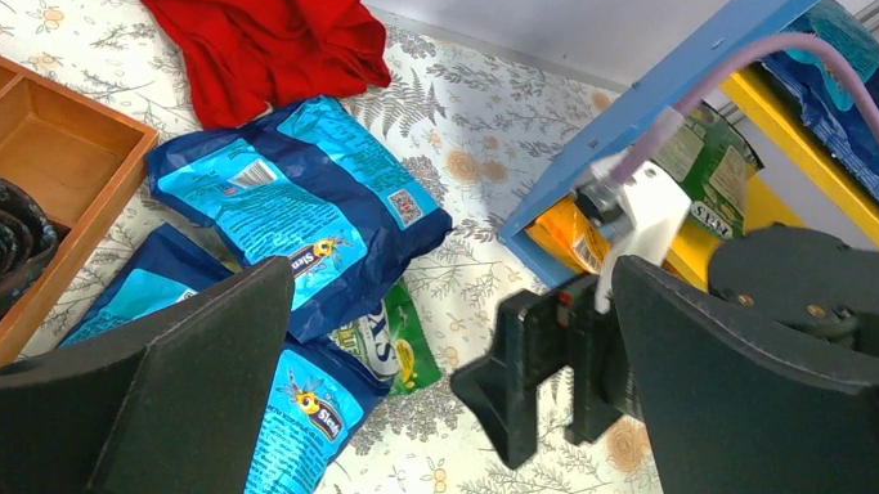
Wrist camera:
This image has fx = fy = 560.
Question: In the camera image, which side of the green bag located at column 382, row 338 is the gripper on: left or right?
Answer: right

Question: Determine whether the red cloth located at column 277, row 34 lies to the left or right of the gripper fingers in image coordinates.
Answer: left

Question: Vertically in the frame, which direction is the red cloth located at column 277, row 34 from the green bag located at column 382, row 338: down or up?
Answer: up

